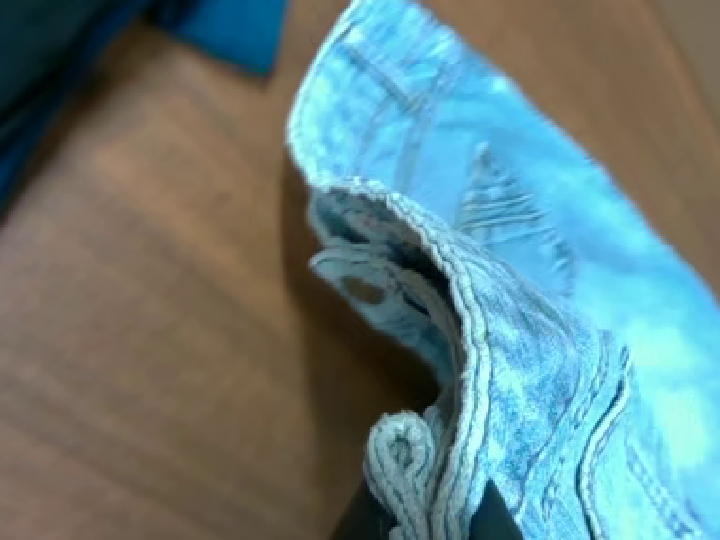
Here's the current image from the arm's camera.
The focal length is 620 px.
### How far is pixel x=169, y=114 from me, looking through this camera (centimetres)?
25.8 centimetres, roughly.

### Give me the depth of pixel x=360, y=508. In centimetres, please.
7.8 centimetres or so.

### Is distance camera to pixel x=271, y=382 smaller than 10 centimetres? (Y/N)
N.

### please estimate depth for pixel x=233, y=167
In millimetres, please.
That's 269 millimetres.

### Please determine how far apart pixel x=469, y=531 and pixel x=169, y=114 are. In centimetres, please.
About 22.7 centimetres apart.

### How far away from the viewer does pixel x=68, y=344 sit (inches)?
Looks like 9.1 inches.

